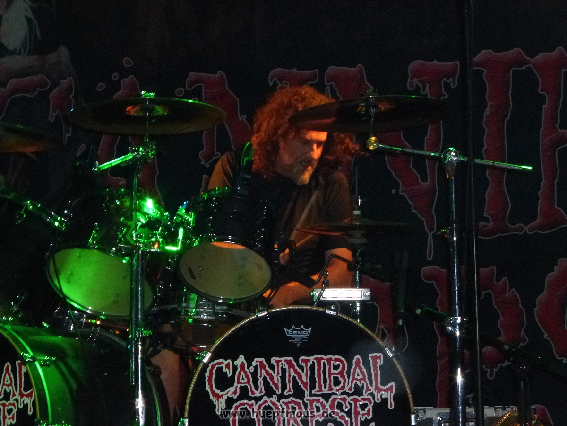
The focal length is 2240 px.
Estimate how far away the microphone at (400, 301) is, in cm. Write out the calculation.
Edge pixels: (401, 251), (400, 352)
Physical span across the view: about 28.7 cm
Apparent span = sqrt((401 - 400)^2 + (352 - 251)^2) = 101 px
Distance from the camera = focal length * physical span / apparent span = 2240 * 28.7 / 101 = 636.5 cm
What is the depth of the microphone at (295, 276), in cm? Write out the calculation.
Edge pixels: (278, 278), (316, 283)
Physical span across the view: about 10.9 cm
Apparent span = sqrt((316 - 278)^2 + (283 - 278)^2) = 38 px
Distance from the camera = focal length * physical span / apparent span = 2240 * 10.9 / 38 = 642.5 cm
